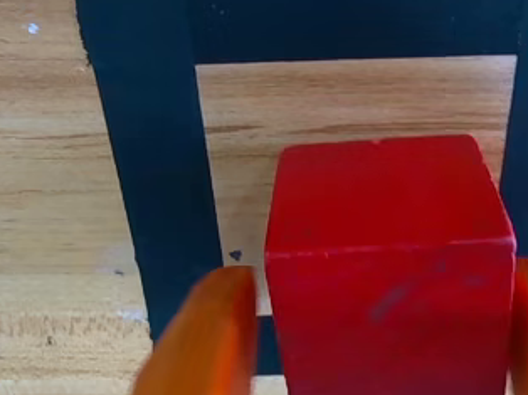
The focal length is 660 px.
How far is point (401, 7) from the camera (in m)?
0.122
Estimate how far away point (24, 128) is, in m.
0.135
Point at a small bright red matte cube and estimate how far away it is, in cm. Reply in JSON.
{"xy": [389, 261], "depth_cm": 10.3}
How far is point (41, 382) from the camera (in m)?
0.174
